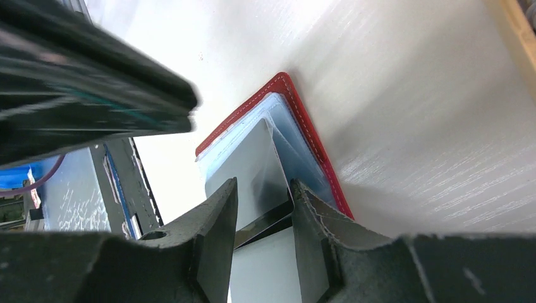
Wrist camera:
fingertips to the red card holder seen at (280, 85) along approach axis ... 2.0 inches
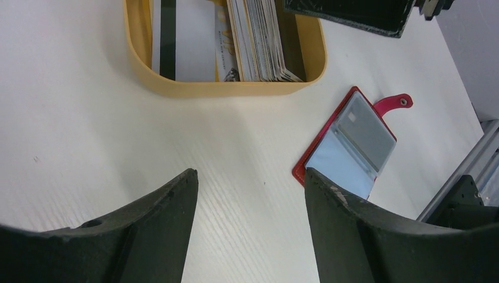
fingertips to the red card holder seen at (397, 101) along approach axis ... 6.8 inches
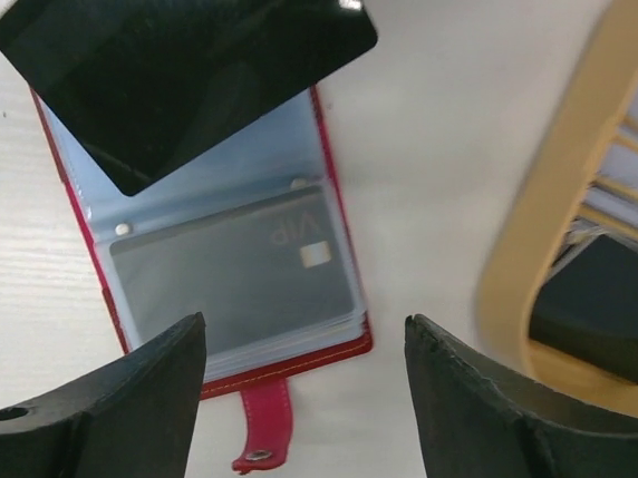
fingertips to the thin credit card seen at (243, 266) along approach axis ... 1.5 inches
